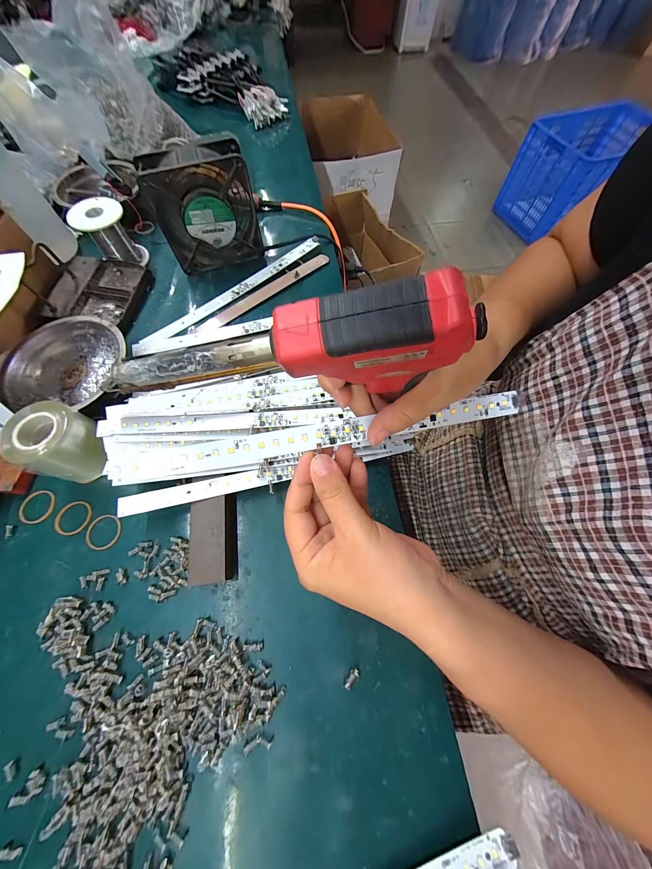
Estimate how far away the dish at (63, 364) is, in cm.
31.6
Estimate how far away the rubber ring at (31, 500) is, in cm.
27.7
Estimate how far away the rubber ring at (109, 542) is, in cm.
26.8
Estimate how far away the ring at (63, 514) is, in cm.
27.2
